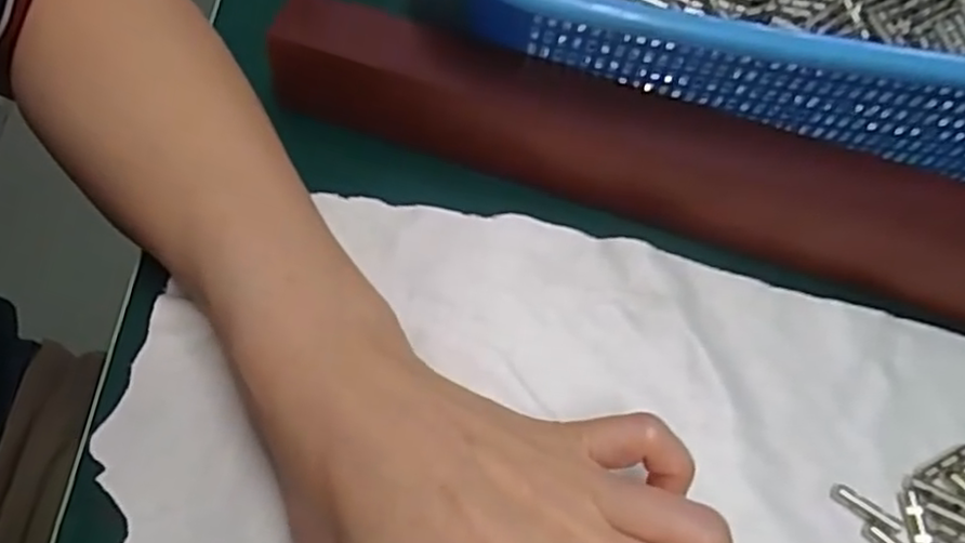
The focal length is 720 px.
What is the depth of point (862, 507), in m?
0.219
